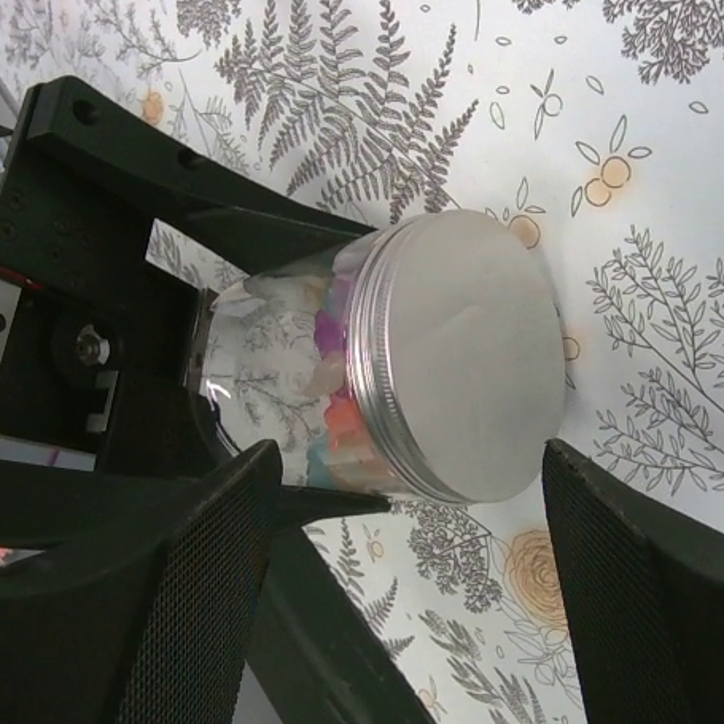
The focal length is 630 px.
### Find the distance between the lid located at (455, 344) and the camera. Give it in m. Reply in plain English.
From the lens, the lid located at (455, 344) is about 0.166 meters away.

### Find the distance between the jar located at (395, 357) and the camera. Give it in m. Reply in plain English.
From the lens, the jar located at (395, 357) is about 0.150 meters away.

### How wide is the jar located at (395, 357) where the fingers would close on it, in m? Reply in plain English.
Edge to edge, the jar located at (395, 357) spans 0.075 meters.

